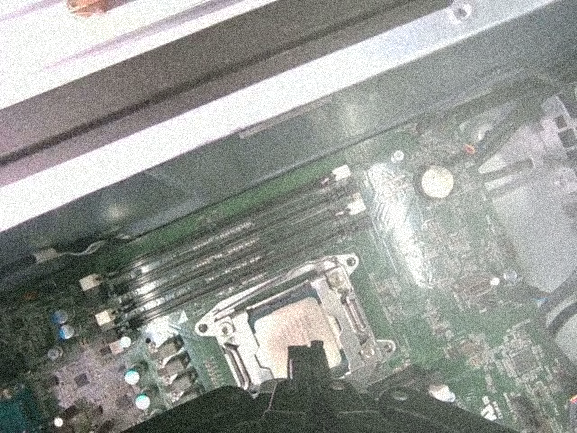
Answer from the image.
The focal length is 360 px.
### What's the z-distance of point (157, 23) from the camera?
23.2 cm.

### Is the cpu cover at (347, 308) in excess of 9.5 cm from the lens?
Yes.

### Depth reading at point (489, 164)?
23.7 cm.

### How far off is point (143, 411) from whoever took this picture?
20.2 cm.

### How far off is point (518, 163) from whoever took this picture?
23.7 cm.

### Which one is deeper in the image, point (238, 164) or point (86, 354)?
Point (86, 354).

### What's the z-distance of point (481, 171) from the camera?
23.6 cm.

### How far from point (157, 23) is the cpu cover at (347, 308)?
21.7 cm.

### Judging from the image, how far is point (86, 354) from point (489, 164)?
27.6 cm.

